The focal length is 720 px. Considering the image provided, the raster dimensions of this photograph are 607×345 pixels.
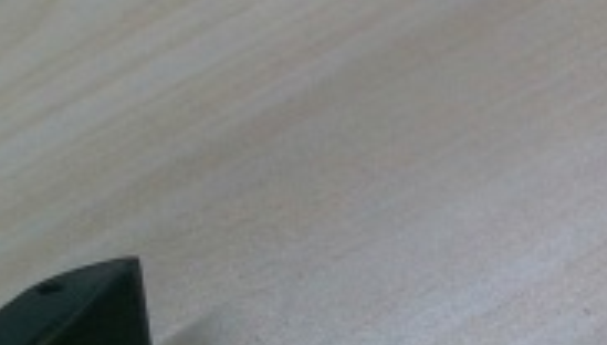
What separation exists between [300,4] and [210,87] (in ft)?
0.08

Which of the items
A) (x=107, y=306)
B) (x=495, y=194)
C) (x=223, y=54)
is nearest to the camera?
(x=107, y=306)

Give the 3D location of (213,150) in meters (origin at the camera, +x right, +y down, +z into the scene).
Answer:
(-0.014, -0.003, 0.125)

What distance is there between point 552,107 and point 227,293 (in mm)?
62

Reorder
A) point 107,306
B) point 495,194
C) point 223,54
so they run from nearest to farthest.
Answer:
point 107,306 → point 495,194 → point 223,54

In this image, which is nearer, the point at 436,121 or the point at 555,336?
the point at 555,336

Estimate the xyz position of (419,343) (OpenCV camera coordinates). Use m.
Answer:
(0.017, 0.025, 0.103)

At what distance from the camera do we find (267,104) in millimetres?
129

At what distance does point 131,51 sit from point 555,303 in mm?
87

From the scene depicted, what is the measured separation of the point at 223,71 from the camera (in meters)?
0.13

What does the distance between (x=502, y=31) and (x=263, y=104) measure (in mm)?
45

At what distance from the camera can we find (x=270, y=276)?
0.11 m

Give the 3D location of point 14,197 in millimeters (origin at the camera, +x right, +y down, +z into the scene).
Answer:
(-46, 4, 126)

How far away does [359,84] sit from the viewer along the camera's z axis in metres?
0.13

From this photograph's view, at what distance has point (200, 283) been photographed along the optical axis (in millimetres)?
113

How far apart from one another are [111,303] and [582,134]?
3.09 inches

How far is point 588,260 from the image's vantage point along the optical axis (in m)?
0.10

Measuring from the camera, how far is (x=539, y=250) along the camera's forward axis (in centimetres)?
10.7

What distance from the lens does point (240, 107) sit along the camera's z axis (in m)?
0.13

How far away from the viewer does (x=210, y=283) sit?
0.371 ft

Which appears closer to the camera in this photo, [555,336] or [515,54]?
[555,336]

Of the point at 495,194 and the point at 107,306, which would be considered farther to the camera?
the point at 495,194

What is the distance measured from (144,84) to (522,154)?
6.7 centimetres
